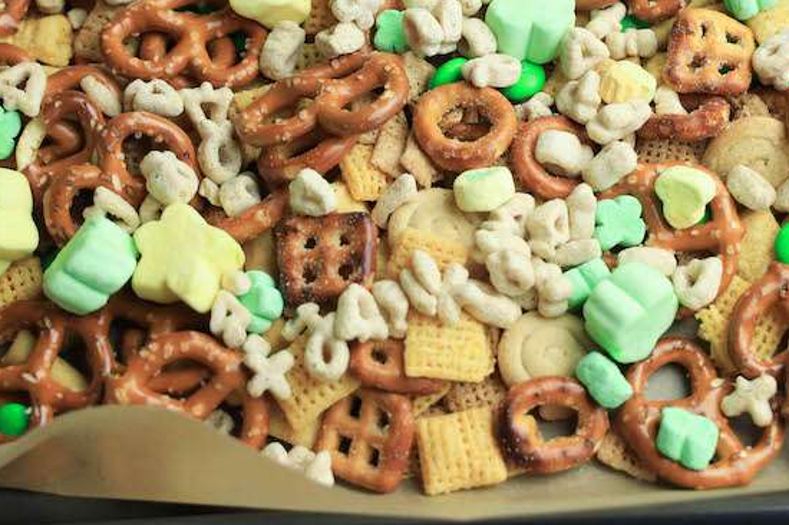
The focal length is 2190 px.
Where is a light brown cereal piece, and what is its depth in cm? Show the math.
Position in the image: (459, 451)
Endpoints: (419, 459), (499, 445)
Size in pixels = sqrt((499 - 419)^2 + (459 - 445)^2) = 81 px
Real size: about 2.2 cm
Depth = focal length * real size / size in pixels = 2190 * 2.2 / 81 = 59.5 cm
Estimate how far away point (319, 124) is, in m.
0.63
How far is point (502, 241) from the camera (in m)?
0.61
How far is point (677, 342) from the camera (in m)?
0.61
